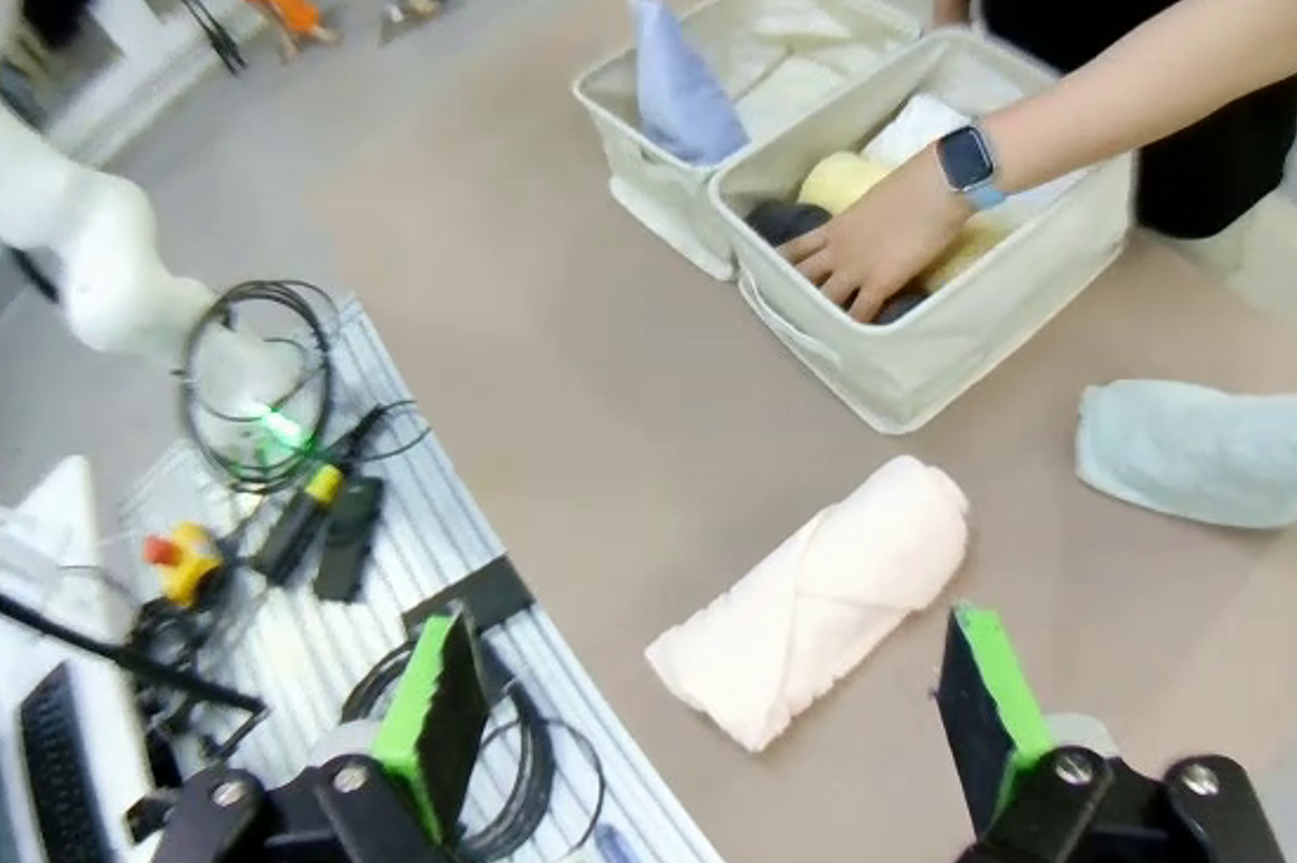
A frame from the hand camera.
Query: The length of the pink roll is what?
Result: Based on the photo, the length of the pink roll is estimated at 22.0 centimeters.
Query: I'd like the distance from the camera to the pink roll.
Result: From where the picture was taken, the pink roll is about 51.1 centimeters away.
